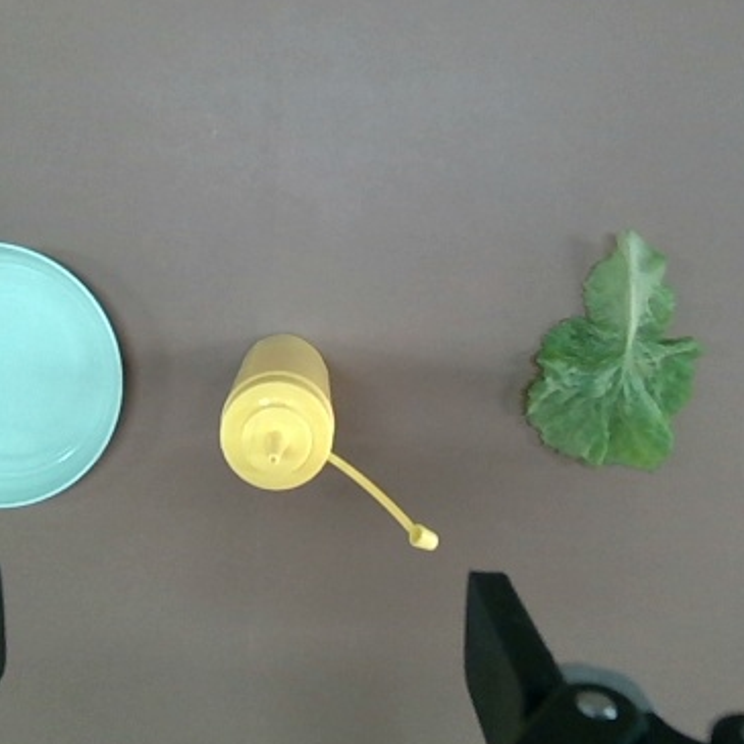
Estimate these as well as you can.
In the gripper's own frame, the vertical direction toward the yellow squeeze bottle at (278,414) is down.
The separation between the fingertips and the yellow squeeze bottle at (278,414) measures 0.257 m.
